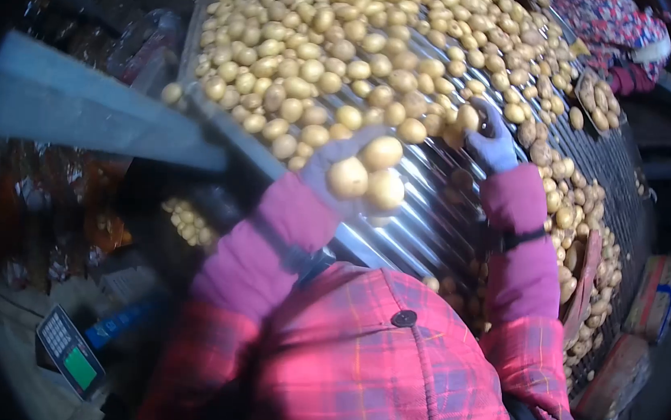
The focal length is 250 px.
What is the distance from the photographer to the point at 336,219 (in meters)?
0.301

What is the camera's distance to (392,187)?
286 millimetres

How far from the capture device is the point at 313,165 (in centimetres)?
27.9

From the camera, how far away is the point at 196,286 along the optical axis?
0.823 ft

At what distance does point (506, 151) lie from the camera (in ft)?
0.887

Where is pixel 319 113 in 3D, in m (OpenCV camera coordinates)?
(-0.027, -0.160, 0.396)

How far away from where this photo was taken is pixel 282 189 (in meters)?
0.280

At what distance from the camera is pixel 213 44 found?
389 millimetres

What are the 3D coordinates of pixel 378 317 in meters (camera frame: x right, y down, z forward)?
(0.035, 0.089, 0.192)

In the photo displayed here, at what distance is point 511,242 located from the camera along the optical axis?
25.8 cm

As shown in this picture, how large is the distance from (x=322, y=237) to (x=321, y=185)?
0.063 metres

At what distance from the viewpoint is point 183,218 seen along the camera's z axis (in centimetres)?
71.3

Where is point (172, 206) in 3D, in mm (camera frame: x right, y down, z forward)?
(-559, -10, 723)

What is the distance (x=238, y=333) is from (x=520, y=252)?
0.337m
